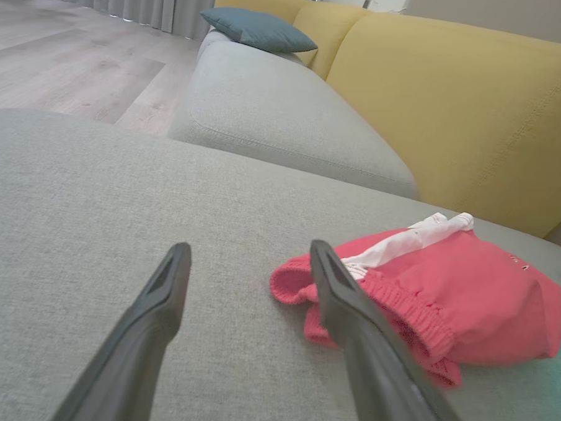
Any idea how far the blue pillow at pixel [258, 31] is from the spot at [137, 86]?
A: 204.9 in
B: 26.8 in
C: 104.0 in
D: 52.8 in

B: 26.8 in

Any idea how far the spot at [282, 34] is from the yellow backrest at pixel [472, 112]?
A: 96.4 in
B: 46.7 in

B: 46.7 in

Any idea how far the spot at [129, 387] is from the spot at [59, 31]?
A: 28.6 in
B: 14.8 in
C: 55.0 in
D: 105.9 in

D: 105.9 in

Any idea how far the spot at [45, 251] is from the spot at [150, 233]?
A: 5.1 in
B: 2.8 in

B: 2.8 in

